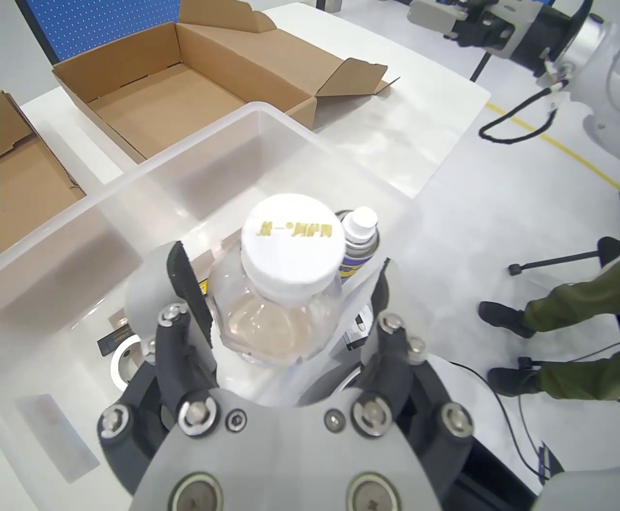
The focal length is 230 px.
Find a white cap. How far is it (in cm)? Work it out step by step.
Pixel: (360, 222)
Edges: (357, 208), (364, 241)
Span in the image = √((364 − 357)² + (241 − 208)²) = 34 px
Actual span ≈ 2.3 cm
Depth = focal length × actual span / span in the image = 230 × 2.3 / 34 = 15.6 cm
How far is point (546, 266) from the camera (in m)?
1.189
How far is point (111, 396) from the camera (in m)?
0.189
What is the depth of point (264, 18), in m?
0.486
